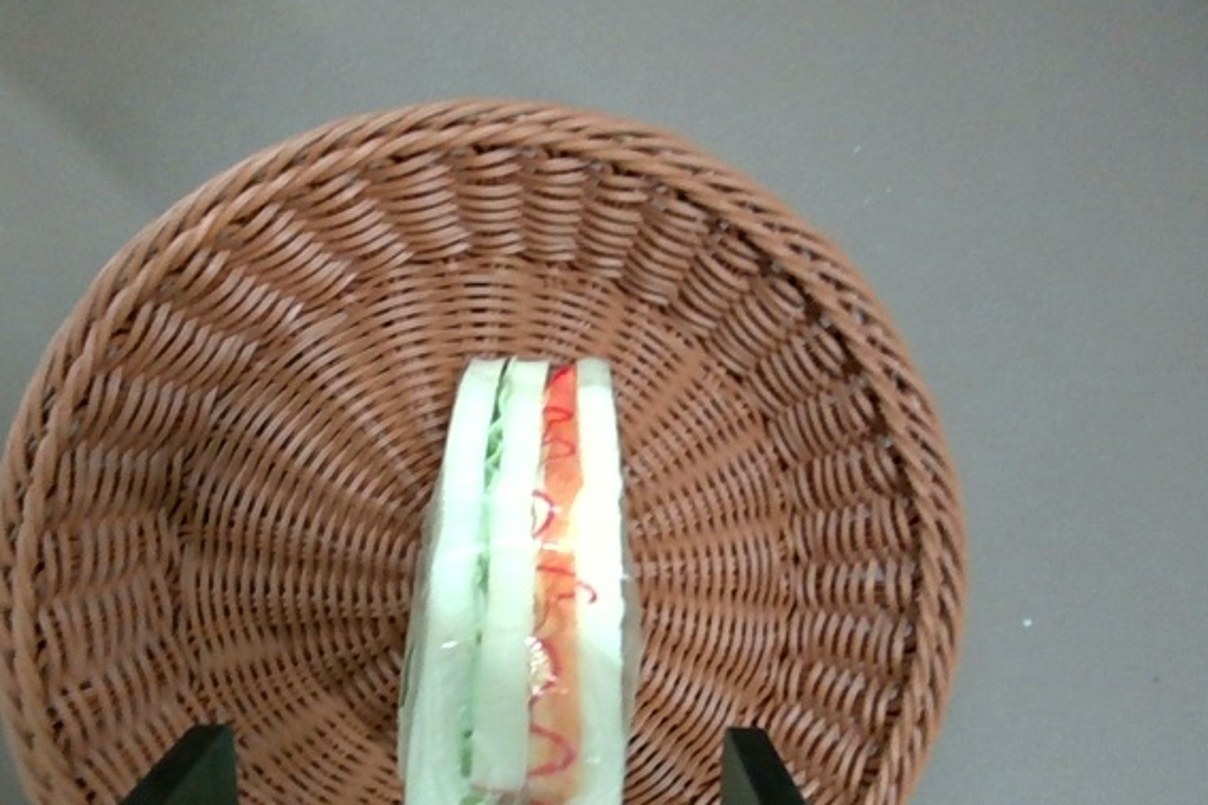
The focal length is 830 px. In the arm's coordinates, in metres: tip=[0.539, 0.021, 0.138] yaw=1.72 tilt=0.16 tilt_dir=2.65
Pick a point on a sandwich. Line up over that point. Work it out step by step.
Sandwich: at (514, 625)
Spot straight below the gripper: (482, 700)
Gap right in the image ≈ 0.008 m
Gap up in the image ≈ 0.014 m
Image right, in the arm's axes = (cos(yaw), sin(yaw)) = (cos(1.72), sin(1.72)) = (-0.149, 0.989)
Image up, in the arm's axes = (-sin(yaw), cos(yaw)) = (-0.989, -0.149)
Move = gap right × image right + gap up × image up = 0.008 × (-0.149, 0.989) + 0.014 × (-0.989, -0.149) = (-0.015, 0.006) m
New position = tip + move = (0.539, 0.021) + (-0.015, 0.006) = (0.524, 0.027) m
Distance to move = √((-0.015)² + 0.006²) = 0.016 m
Lined up to begin with (within 0.02 m)? 0.016 < 0.02, so yes
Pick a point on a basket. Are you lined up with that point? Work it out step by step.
Basket: at (180, 467)
Spot straight below the gripper: (482, 700)
Gap right in the image ≈ -0.099 m
Gap up in the image ≈ 0.052 m
Image right, in the arm's axes = (cos(yaw), sin(yaw)) = (cos(1.72), sin(1.72)) = (-0.149, 0.989)
Image up, in the arm's axes = (-sin(yaw), cos(yaw)) = (-0.989, -0.149)
Move = gap right × image right + gap up × image up = -0.099 × (-0.149, 0.989) + 0.052 × (-0.989, -0.149) = (-0.037, -0.106) m
New position = tip + move = (0.539, 0.021) + (-0.037, -0.106) = (0.502, -0.085) m
Distance to move = √((-0.037)² + (-0.106)²) = 0.112 m
Lined up (within 0.02 m)? 0.112 ≥ 0.02, so no
